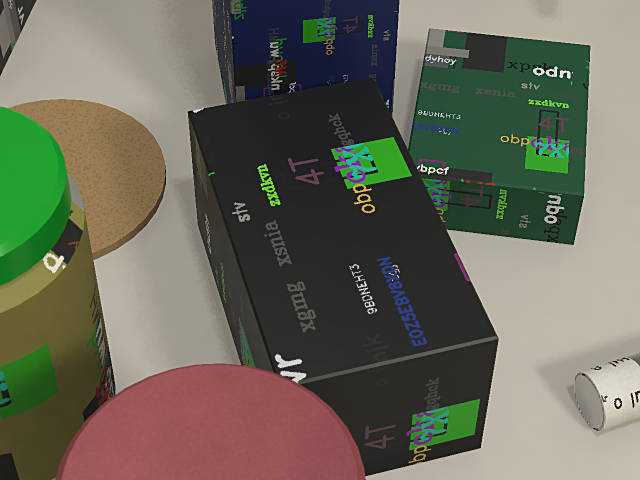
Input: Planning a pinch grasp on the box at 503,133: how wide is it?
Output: 2.6 inches.
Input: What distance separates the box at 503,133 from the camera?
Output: 20.5 inches.
